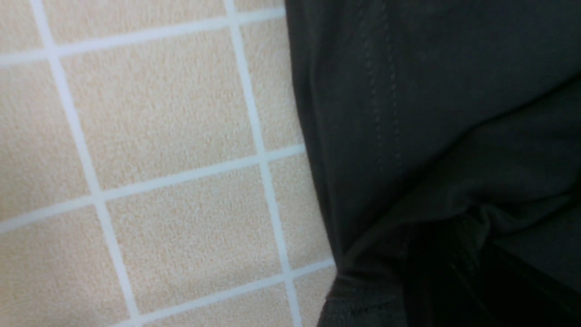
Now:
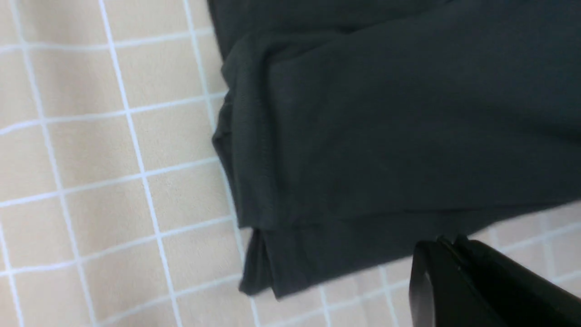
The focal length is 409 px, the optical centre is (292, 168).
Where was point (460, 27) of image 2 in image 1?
out of view
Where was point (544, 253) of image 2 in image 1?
out of view
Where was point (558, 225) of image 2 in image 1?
out of view
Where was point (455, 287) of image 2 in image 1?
on the gripper
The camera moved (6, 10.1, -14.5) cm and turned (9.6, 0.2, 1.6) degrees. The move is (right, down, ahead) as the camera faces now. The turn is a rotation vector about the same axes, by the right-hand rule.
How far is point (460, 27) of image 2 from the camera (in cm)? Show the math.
Same point in image 1: out of view, so can't triangulate
Depth ~ 27.9 cm
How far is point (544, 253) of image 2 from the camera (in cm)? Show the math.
Same point in image 1: out of view, so can't triangulate
Depth ~ 33.4 cm
